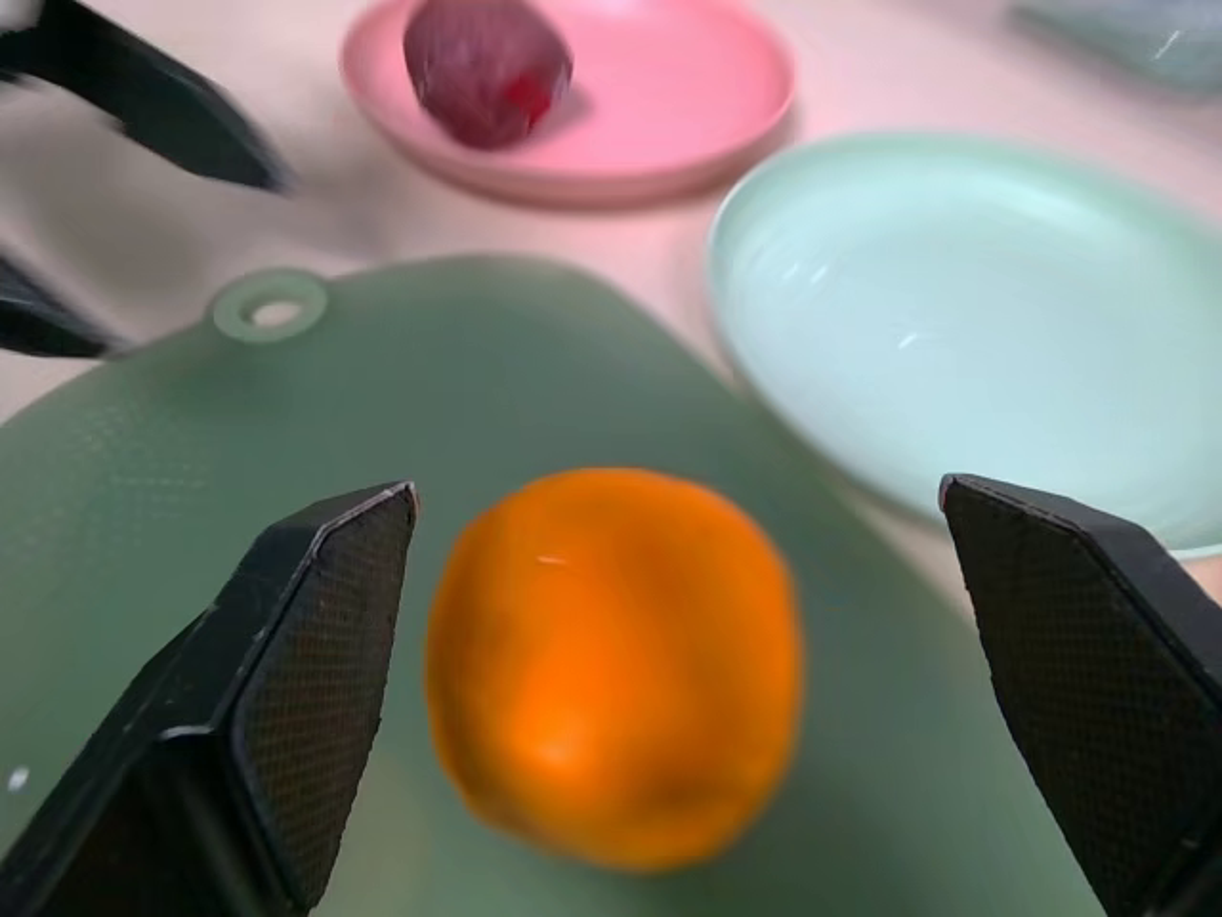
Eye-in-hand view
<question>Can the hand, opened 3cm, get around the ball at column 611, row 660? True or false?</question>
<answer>False</answer>
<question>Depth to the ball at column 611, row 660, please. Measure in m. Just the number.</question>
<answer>0.109</answer>
